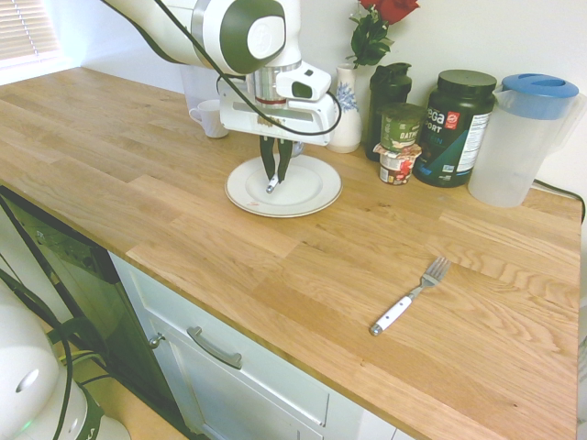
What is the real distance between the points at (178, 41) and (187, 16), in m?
0.034
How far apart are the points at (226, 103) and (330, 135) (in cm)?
18.3
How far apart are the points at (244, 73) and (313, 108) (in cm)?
12.8
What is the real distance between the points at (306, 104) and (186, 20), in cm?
19.5
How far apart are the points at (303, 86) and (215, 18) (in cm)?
15.6
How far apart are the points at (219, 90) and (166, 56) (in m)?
0.129
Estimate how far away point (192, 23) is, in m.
0.422
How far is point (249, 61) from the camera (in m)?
0.432
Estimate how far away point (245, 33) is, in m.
0.409
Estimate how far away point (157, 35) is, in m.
0.455
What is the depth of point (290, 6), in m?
0.470
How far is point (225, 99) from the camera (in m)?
0.596
